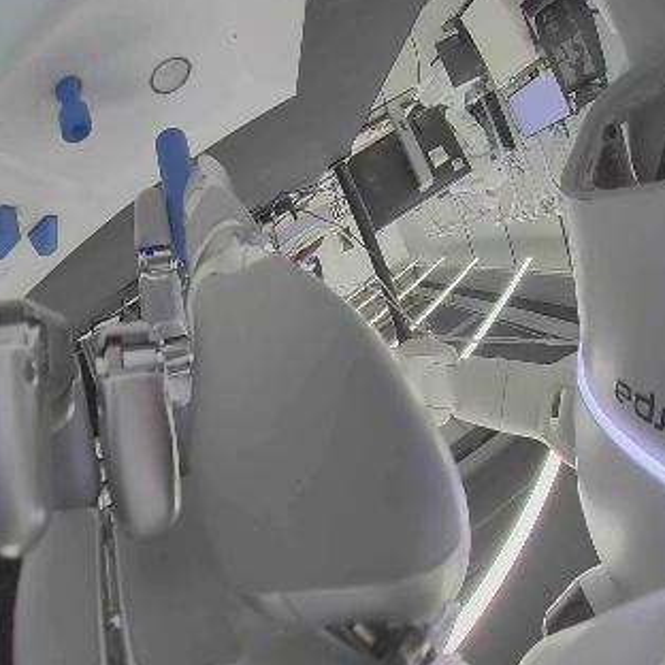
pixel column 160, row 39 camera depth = 81 mm.
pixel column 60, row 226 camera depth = 141 mm.
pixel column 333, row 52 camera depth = 190 mm.
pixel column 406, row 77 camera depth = 1066 mm.
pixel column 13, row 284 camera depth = 150 mm.
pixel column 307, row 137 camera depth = 338 mm.
